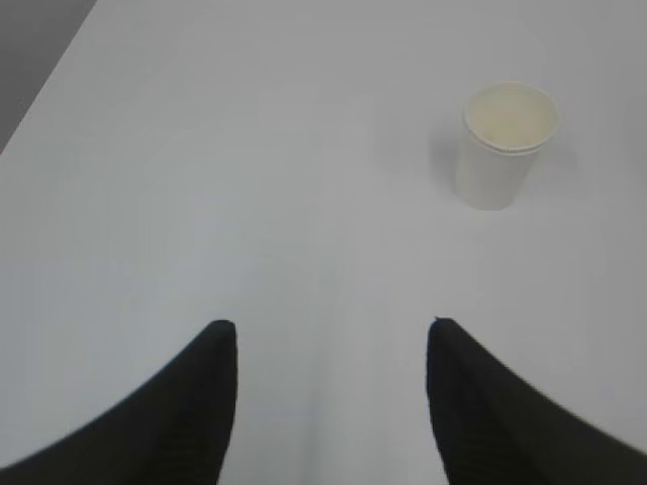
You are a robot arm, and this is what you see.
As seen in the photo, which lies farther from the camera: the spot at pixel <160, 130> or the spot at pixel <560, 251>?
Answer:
I'd go with the spot at pixel <160, 130>.
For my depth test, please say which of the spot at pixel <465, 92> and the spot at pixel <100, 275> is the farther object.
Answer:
The farther one is the spot at pixel <465, 92>.
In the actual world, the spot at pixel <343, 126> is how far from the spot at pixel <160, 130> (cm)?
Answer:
roughly 18.5 centimetres
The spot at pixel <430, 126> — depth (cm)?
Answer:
That's 49.2 centimetres.
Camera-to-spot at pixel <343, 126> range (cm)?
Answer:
49.6 centimetres from the camera.
